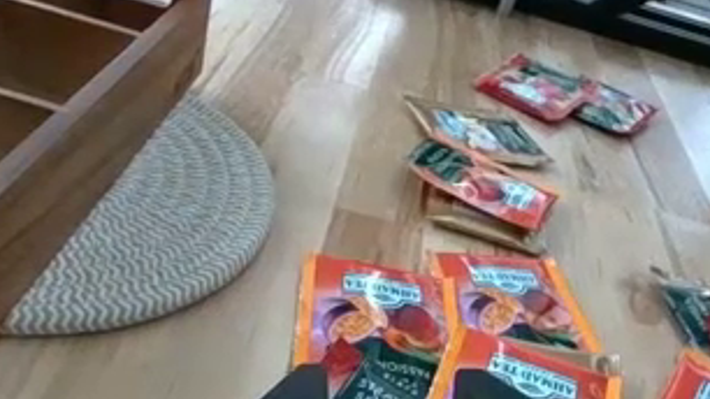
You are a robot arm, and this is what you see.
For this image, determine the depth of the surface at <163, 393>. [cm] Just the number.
22.3
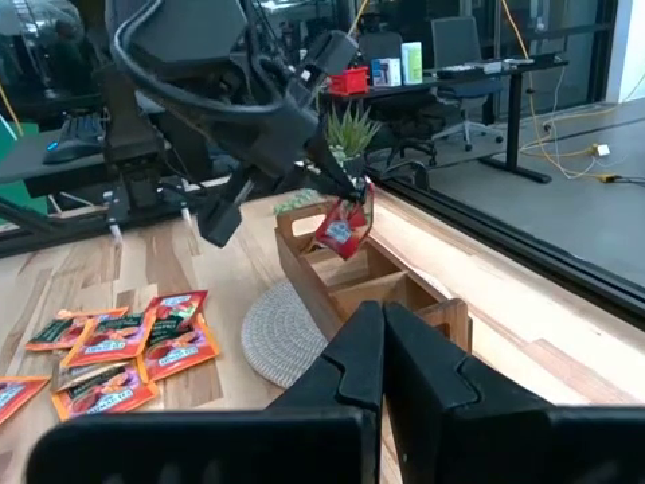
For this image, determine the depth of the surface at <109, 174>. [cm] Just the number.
68.6
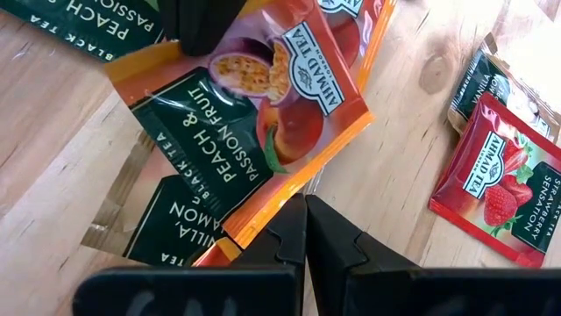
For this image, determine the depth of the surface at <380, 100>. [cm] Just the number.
13.0
